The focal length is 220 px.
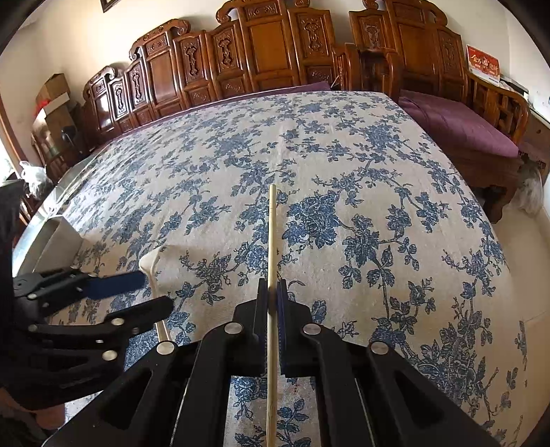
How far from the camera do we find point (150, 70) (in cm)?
100.1

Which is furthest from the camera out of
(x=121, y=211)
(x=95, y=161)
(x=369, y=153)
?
(x=95, y=161)

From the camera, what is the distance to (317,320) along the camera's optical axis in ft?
0.424

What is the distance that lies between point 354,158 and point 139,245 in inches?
10.70

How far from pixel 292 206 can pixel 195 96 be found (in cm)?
126.9

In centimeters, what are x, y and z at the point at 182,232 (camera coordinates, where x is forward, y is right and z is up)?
(21.0, -9.6, -0.8)

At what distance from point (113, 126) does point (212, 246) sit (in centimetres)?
185.2

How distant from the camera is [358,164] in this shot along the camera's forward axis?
0.236 metres

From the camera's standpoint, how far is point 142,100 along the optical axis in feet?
3.714

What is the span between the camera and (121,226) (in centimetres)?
24.4

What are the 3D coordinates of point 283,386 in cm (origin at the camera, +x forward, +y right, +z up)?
(10.3, 0.5, -9.8)

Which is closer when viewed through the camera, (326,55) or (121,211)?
(121,211)

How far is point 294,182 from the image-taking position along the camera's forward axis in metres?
0.230

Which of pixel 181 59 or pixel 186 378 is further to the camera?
pixel 181 59

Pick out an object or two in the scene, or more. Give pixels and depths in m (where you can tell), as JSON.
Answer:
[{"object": "tray", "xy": [58, 238]}, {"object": "purple-cushioned bench", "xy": [460, 125]}, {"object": "fork", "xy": [150, 263], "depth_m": 0.162}, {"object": "pale wooden chopstick", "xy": [272, 234]}]

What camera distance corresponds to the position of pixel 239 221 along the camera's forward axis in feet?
0.671

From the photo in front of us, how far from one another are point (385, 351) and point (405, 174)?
0.212 m

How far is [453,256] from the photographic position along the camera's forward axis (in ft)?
0.443
